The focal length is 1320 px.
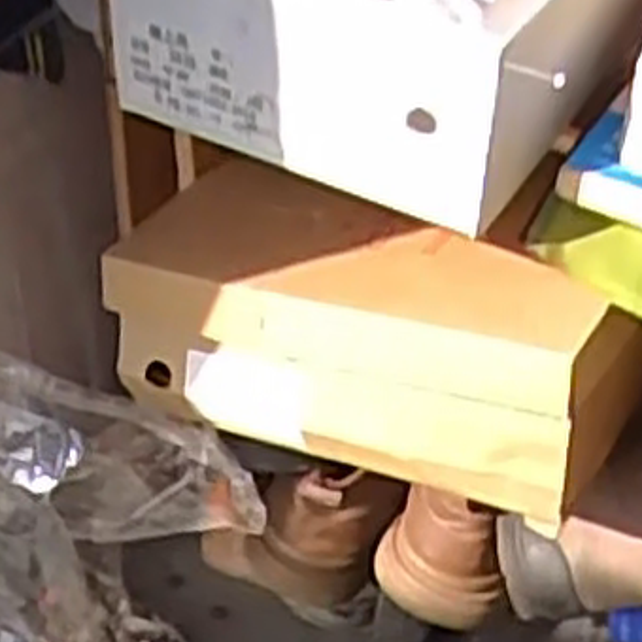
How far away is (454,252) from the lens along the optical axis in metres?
0.656

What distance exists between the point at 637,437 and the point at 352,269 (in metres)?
0.205

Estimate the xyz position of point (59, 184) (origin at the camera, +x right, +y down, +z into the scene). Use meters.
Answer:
(-0.162, -0.084, 0.839)

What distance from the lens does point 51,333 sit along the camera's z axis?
34.24 inches

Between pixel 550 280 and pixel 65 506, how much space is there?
1.017 ft

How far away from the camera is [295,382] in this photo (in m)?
0.678

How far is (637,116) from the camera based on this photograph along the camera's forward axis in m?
0.613

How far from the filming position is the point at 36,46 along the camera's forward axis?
2.554ft

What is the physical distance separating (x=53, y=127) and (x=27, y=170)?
31 mm

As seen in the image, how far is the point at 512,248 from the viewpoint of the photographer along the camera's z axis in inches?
25.66

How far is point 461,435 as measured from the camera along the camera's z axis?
64.9 cm

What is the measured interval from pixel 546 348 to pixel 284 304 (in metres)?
0.134

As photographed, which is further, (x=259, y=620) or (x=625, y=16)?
(x=259, y=620)

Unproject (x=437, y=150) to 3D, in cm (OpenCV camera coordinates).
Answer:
(5.2, -7.5, 59.4)

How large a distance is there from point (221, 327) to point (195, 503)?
126mm

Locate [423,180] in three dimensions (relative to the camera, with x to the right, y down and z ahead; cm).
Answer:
(4.7, -6.3, 60.4)

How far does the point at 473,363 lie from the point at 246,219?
18.5cm

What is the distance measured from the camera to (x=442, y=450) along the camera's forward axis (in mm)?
658

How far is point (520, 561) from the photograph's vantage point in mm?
743
